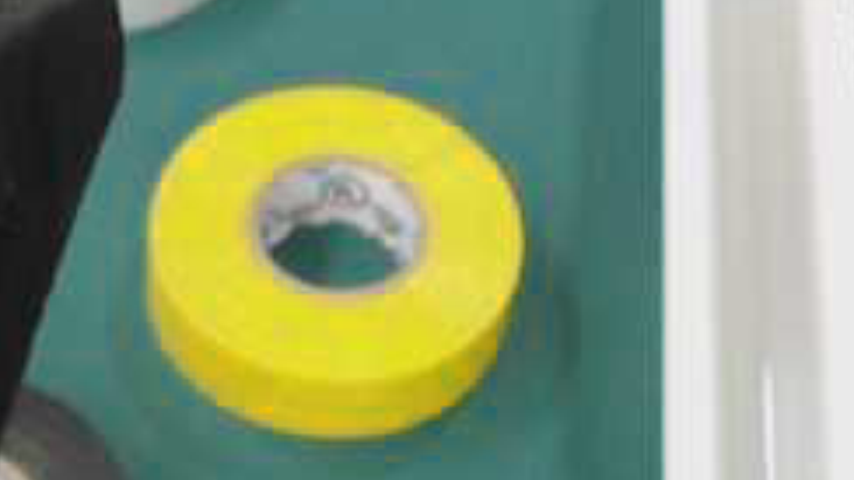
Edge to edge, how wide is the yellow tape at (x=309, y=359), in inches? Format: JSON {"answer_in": 2.9}
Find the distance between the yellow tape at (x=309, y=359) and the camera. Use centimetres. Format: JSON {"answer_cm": 42.8}
